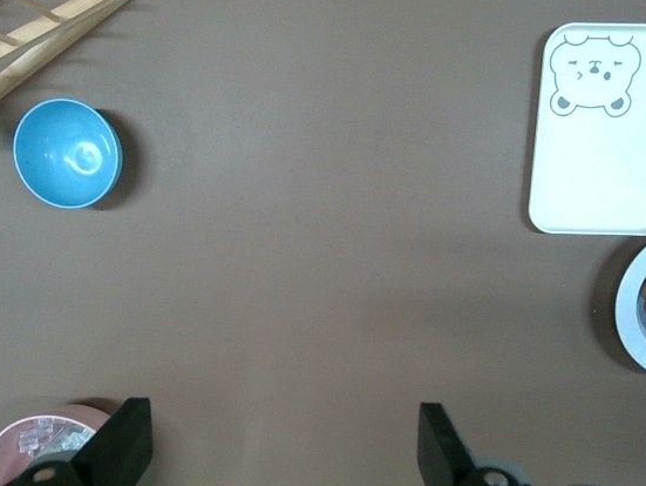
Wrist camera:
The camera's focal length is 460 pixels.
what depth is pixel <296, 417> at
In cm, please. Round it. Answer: Roughly 67 centimetres.
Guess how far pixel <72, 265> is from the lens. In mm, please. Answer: I'd estimate 637 millimetres.
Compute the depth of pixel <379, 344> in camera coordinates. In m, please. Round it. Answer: It's 0.65 metres away.
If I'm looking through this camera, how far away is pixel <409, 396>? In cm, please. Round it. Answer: It's about 66 centimetres away.
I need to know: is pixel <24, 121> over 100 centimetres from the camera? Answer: no
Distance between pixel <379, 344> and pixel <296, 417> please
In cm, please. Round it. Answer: I get 17 centimetres.
